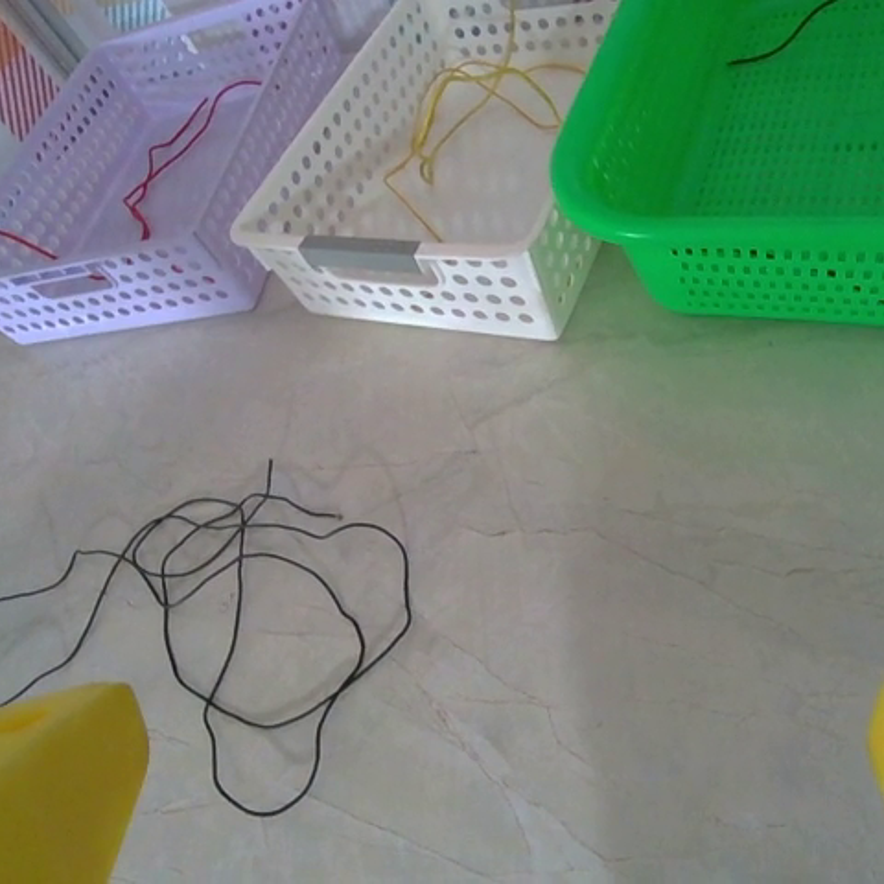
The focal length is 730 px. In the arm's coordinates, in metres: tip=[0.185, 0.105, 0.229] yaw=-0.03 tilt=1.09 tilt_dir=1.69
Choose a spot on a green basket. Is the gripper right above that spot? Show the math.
Green basket: at (785, 185)
Where the gripper would land: (666, 866)
Gap right in the picture ≈ 0.118 m
Gap up in the picture ≈ 0.347 m
Picture right, in the arm's axes = (cos(yaw), sin(yaw)) = (cos(-0.03), sin(-0.03)) = (1.000, -0.030)
Picture up, in the arm's axes = (-sin(yaw), cos(yaw)) = (0.030, 1.000)
Move = gap right × picture right + gap up × picture up = 0.118 × (1.000, -0.030) + 0.347 × (0.030, 1.000) = (0.128, 0.343) m
Target = tip + move = (0.185, 0.105) + (0.128, 0.343) = (0.313, 0.448) m
Distance to move = √(0.128² + 0.343²) = 0.366 m
Lined up (within 0.02 m)? 0.366 ≥ 0.02, so no
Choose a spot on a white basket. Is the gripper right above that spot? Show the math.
White basket: at (535, 249)
Where the gripper would land: (666, 866)
Gap right in the picture ≈ -0.022 m
Gap up in the picture ≈ 0.258 m
Picture right, in the arm's axes = (cos(yaw), sin(yaw)) = (cos(-0.03), sin(-0.03)) = (1.000, -0.030)
Picture up, in the arm's axes = (-sin(yaw), cos(yaw)) = (0.030, 1.000)
Move = gap right × picture right + gap up × picture up = -0.022 × (1.000, -0.030) + 0.258 × (0.030, 1.000) = (-0.014, 0.259) m
Target = tip + move = (0.185, 0.105) + (-0.014, 0.259) = (0.171, 0.364) m
Distance to move = √((-0.014)² + 0.259²) = 0.259 m
Lined up (within 0.02 m)? 0.259 ≥ 0.02, so no
